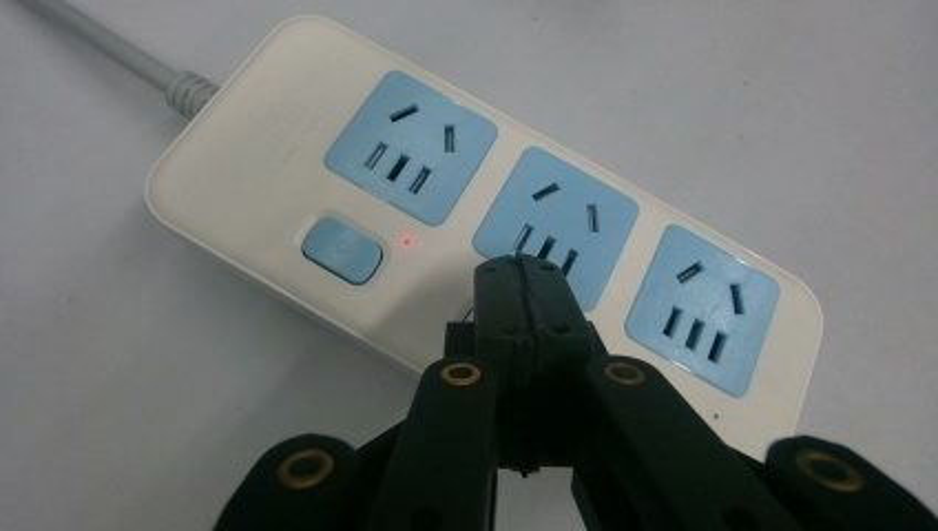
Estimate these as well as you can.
> How wide must the gripper open to fit around the blue button at 341,251 (millimeters)?
12mm
> I'd like the real length of the blue button at 341,251, please. (in millimeters)
18mm
> Measure the blue button at 341,251 to the tiny red light at 408,240, straight line. (in millimeters)
16mm
